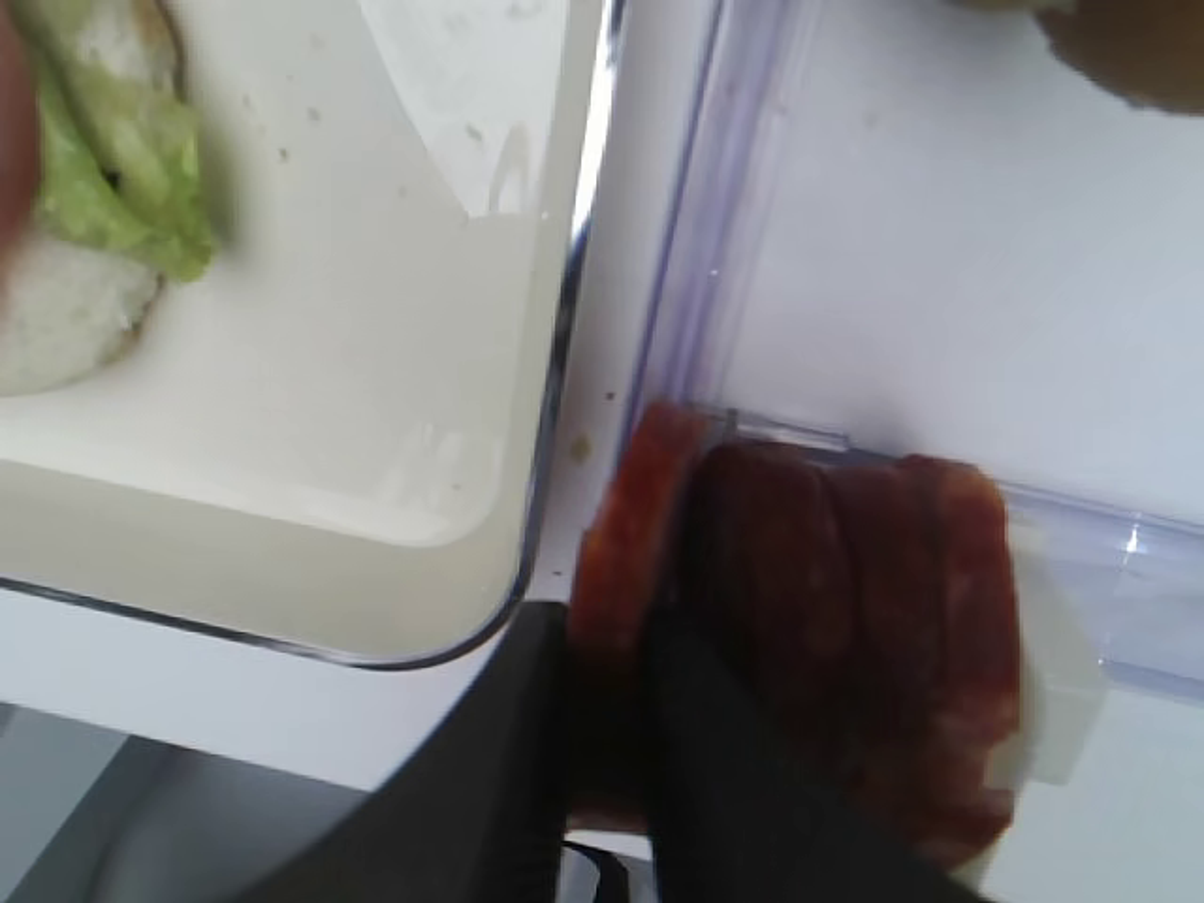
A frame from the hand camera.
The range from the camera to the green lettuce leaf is 13.8 centimetres.
